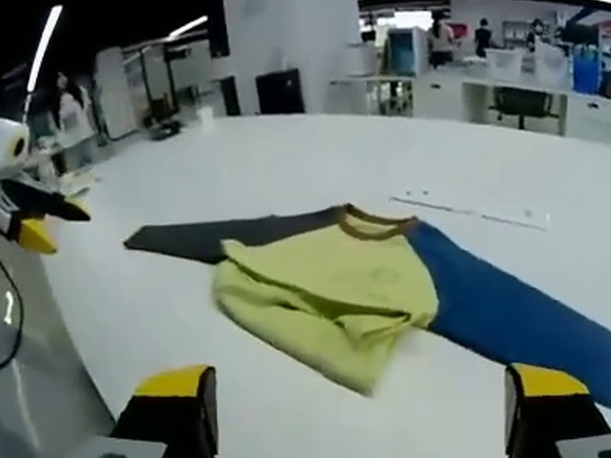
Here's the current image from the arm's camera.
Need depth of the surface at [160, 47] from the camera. 504 cm
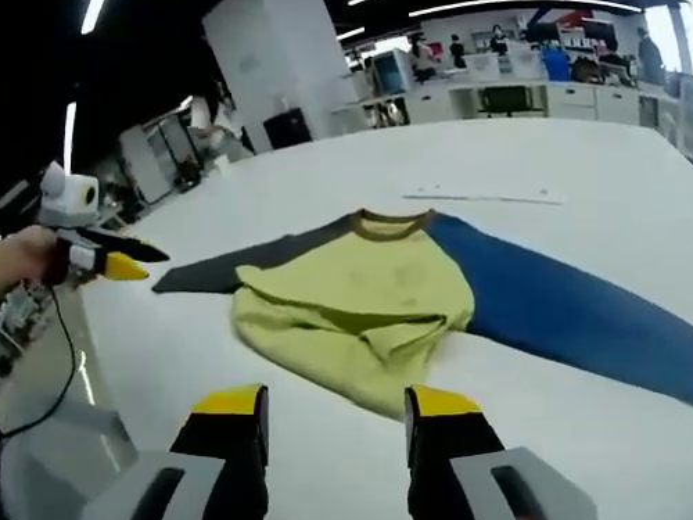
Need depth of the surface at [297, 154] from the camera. 115 cm
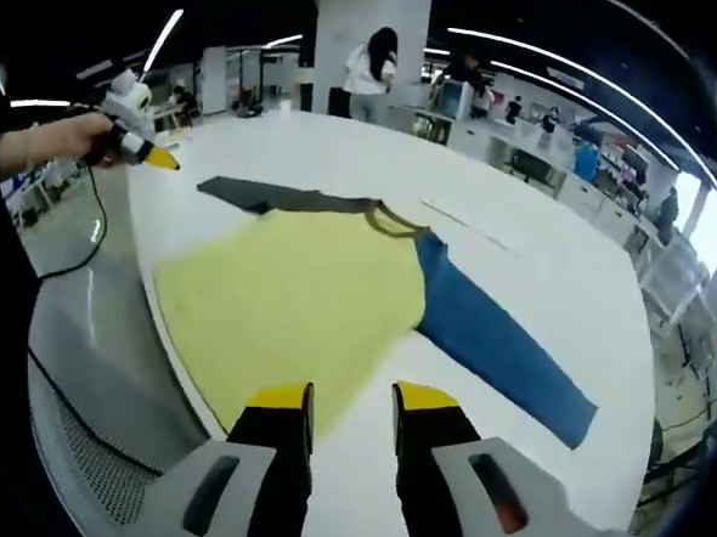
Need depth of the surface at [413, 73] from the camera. 257 cm
